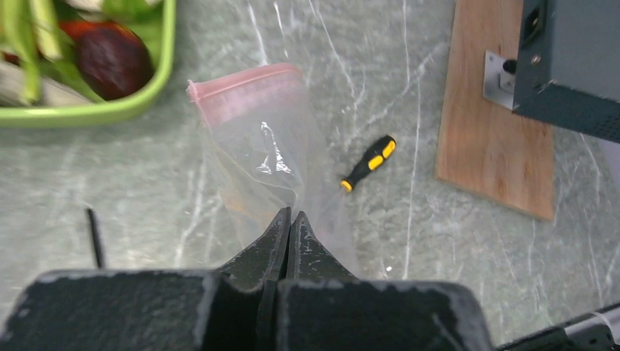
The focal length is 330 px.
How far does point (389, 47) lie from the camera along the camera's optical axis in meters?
0.535

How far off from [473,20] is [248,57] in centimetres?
43.5

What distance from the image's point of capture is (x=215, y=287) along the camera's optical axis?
0.115 ft

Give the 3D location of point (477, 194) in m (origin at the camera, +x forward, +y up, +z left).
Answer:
(0.500, -0.030, -0.257)

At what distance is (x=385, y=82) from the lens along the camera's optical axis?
51.2 centimetres

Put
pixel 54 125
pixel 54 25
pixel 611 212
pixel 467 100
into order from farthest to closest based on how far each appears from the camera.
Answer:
pixel 611 212 → pixel 467 100 → pixel 54 125 → pixel 54 25

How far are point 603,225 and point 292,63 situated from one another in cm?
60.7

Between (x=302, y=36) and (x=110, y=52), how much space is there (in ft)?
0.863

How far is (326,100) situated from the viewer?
1.542 ft

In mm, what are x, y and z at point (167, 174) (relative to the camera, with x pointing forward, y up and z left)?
(378, 1, 166)

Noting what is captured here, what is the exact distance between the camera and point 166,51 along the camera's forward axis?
33.3 centimetres

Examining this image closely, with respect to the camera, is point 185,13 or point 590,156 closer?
point 185,13

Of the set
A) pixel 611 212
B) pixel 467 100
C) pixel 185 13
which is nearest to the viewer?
pixel 185 13

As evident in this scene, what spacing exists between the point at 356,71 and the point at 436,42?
18.1 centimetres

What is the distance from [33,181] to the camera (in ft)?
1.100

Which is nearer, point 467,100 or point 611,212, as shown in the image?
point 467,100

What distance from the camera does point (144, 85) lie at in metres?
0.350

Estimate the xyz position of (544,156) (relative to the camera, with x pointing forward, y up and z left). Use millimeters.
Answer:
(555, 32, -400)

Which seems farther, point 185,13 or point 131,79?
point 185,13

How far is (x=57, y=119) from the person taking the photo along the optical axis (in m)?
0.303

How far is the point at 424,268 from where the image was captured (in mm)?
445

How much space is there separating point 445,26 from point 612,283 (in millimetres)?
522

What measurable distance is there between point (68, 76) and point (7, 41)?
0.184 feet
